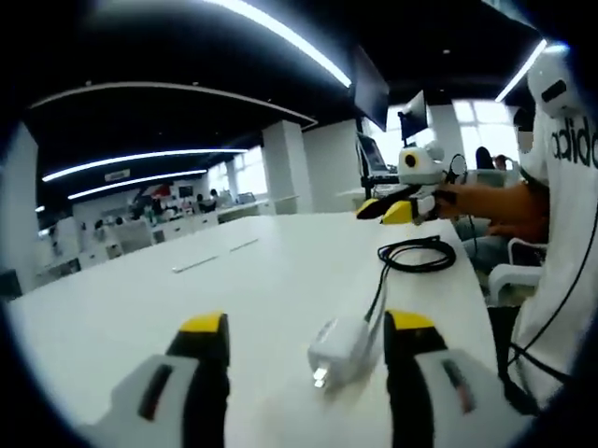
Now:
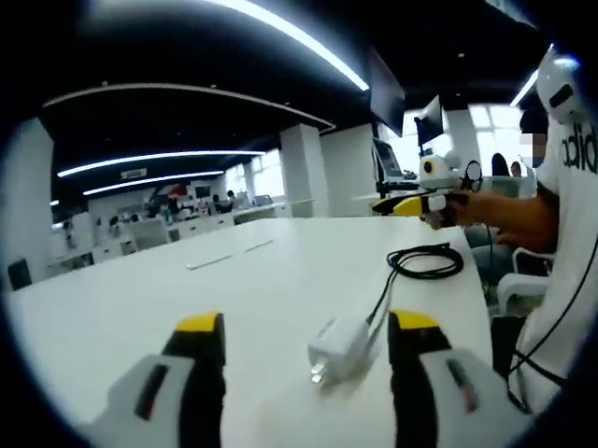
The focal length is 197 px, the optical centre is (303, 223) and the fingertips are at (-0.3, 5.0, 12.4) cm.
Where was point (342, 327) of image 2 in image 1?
[342, 328]
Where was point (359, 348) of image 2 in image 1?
[360, 349]
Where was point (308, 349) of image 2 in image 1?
[308, 353]
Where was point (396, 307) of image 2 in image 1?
[392, 306]
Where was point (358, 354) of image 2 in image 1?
[359, 354]
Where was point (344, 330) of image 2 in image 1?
[344, 332]
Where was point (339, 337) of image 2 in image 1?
[340, 339]
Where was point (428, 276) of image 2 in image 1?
[421, 270]
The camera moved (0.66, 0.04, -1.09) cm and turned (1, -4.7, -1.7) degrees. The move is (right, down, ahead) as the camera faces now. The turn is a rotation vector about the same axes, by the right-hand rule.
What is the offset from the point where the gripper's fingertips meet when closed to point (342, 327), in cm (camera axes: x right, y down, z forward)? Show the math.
Same point in image 1: (342, 328)
Lens distortion: too large to triangulate
Estimated depth ≈ 14.6 cm
Right of the camera ≈ 3.3 cm
Down from the camera ≈ 8.7 cm
Offset = (right, down, depth) − fingertips = (3.3, 8.7, 14.6) − (-0.3, 5.0, 12.4) = (3.6, 3.7, 2.2) cm
Between the fingers? no
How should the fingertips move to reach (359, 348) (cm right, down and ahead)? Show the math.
Same point in image 1: (360, 349)
Lens distortion: large, but it has little effect on this depth
Without the rotation = (360, 349) rotated by (-1, 4.7, 1.7) degrees = (375, 359)
Shift in x = 375 − 359 = 16 px
Pixels from centre = 375 − 303 = 72 px
Depth = (focal length × move right − pixels from centre × move ahead) ÷ shift = (197 × 0.66 − 72 × (-1.09)) ÷ 16 = (130.02 − (-78.48)) ÷ 16 = 208.5 ÷ 16 = 13.0 cm
Right of the camera ≈ 4.5 cm
Down from the camera ≈ 10.0 cm
Offset = (right, down, depth) − fingertips = (4.5, 10.0, 13.0) − (-0.3, 5.0, 12.4) = (4.8, 5.0, 0.6) cm
Between the fingers? no
